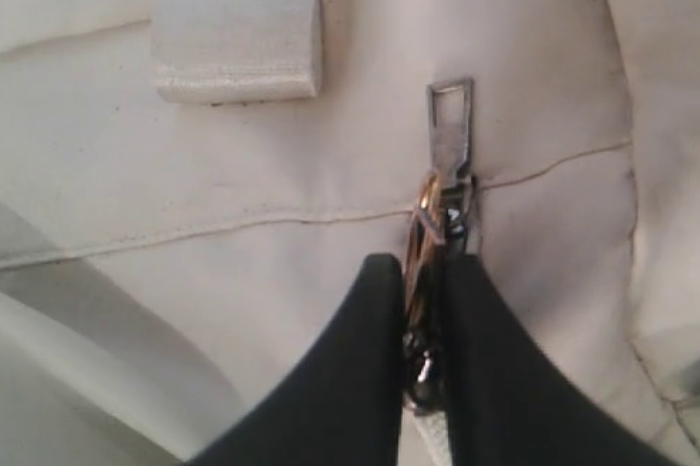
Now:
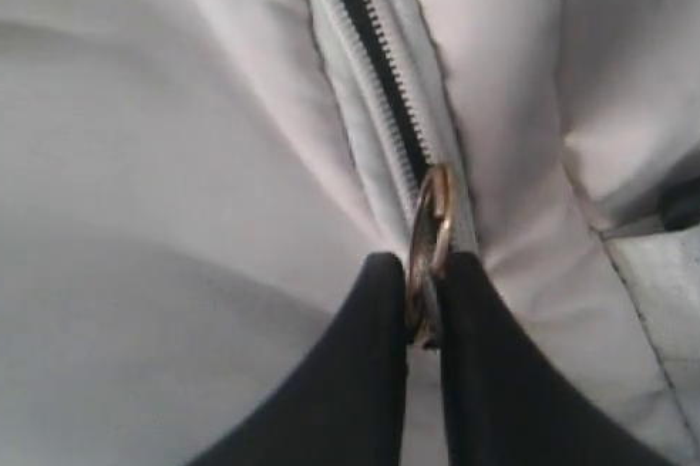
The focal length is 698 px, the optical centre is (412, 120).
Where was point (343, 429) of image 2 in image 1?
on the gripper
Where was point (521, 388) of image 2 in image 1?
on the gripper
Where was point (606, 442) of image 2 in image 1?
on the gripper
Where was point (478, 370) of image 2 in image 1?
on the gripper
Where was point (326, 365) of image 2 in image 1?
on the gripper
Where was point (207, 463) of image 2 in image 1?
on the gripper
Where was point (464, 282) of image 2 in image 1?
on the gripper
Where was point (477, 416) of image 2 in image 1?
on the gripper
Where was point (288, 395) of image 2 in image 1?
on the gripper
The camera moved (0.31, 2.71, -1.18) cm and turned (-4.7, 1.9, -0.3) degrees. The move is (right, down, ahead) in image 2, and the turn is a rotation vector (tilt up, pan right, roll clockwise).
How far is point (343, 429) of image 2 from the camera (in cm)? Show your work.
Match in image 1: it moves with the camera, so can't triangulate
Depth by eye ≈ 6.9 cm
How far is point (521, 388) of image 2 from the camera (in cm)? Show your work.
Match in image 1: it moves with the camera, so can't triangulate
Depth by eye ≈ 7.7 cm
